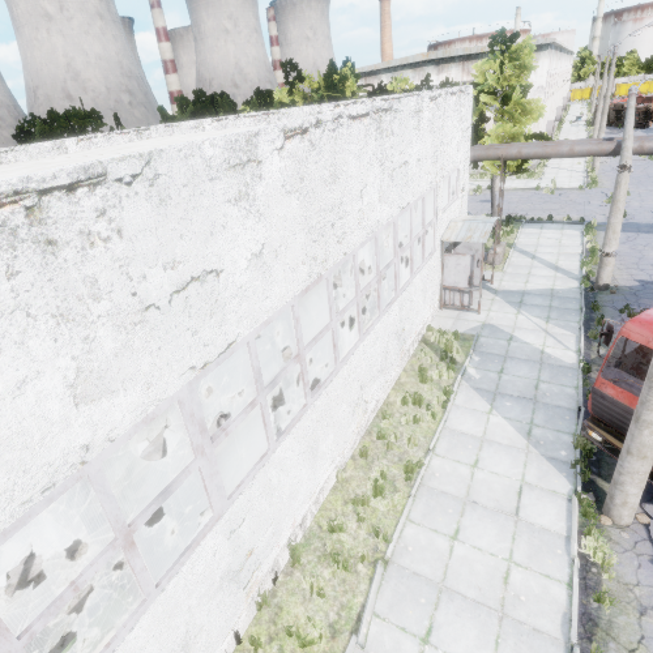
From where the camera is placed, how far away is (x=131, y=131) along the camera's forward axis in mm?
22917

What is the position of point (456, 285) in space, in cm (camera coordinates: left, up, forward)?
(-510, 169, 1682)

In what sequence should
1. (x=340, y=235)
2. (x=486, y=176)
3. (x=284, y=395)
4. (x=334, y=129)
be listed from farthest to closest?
(x=486, y=176), (x=284, y=395), (x=340, y=235), (x=334, y=129)

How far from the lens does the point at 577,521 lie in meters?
9.02

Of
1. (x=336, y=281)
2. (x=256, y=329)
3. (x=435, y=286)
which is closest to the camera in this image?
(x=256, y=329)

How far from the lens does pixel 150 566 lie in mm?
8718

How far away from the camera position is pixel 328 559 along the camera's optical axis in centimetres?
871

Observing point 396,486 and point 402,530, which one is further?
point 396,486

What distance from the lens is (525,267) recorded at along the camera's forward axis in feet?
65.8

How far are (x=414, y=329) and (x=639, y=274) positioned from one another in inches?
433

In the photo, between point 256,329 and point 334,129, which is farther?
point 334,129

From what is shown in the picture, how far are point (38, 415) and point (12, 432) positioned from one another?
23cm

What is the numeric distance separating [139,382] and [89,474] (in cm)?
105

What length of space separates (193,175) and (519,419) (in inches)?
410

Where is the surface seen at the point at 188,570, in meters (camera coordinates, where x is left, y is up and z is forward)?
(1.96, -3.41, 6.02)

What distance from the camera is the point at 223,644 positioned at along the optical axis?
23.5 feet

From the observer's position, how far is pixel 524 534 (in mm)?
8884

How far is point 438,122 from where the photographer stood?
13305 mm

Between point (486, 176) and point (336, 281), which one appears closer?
point (336, 281)

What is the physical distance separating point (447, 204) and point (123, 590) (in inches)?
599

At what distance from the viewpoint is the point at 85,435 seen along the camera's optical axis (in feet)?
13.8

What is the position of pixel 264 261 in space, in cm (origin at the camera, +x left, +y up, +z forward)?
(97, 102, 637)

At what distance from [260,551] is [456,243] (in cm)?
1466
